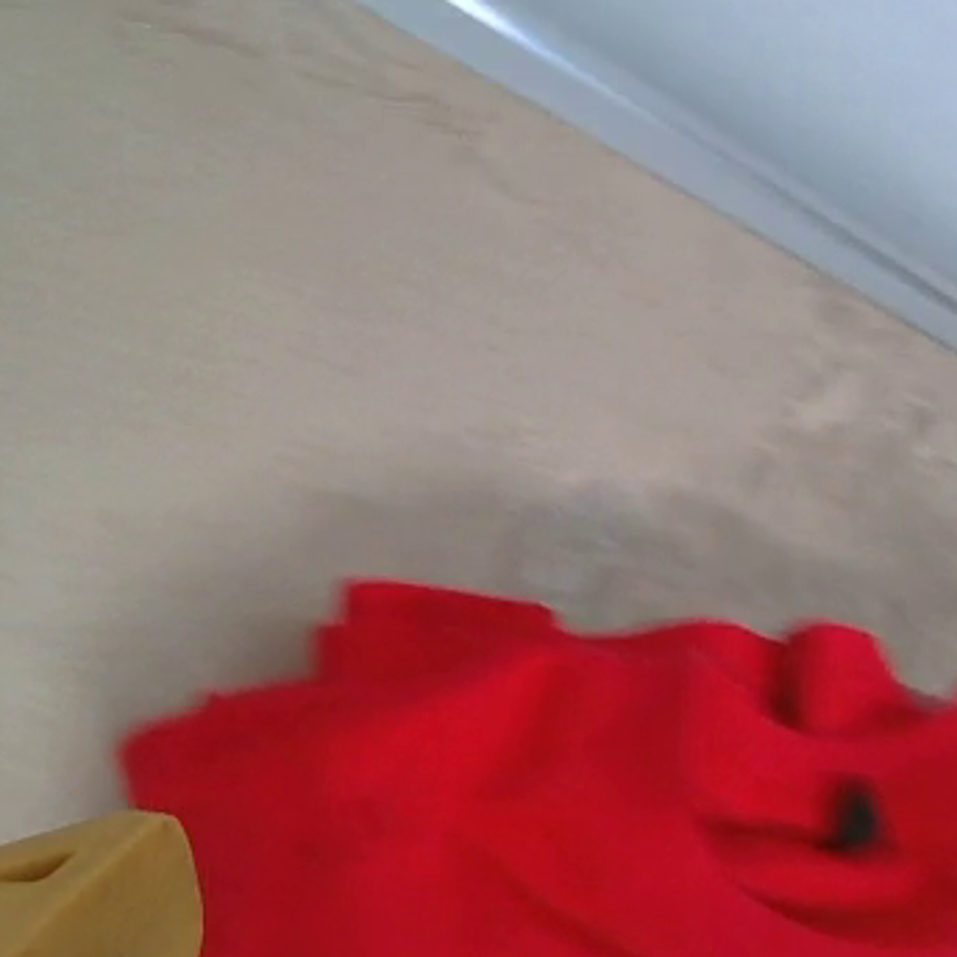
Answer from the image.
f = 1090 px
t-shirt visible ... yep
